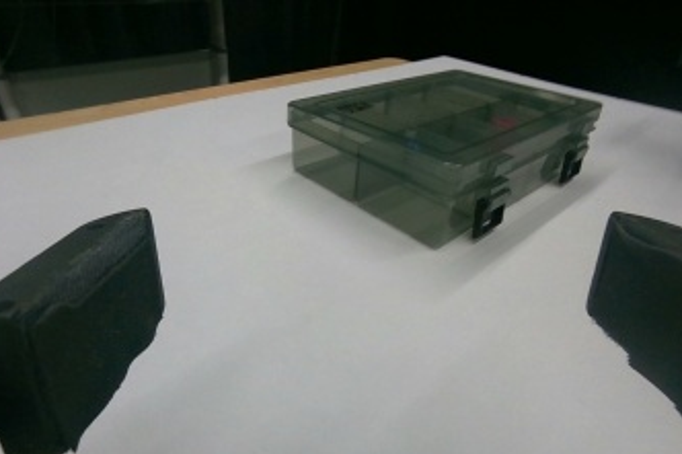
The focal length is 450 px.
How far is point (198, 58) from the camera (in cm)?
175.1
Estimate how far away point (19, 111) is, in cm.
142.6
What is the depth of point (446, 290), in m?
0.219
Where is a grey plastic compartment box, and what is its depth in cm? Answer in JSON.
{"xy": [434, 173], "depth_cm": 22.6}
